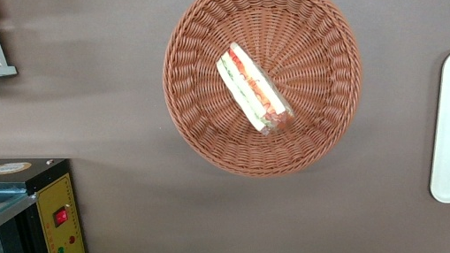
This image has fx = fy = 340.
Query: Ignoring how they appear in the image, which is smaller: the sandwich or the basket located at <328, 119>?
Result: sandwich
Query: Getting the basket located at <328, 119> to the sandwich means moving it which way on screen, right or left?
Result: left
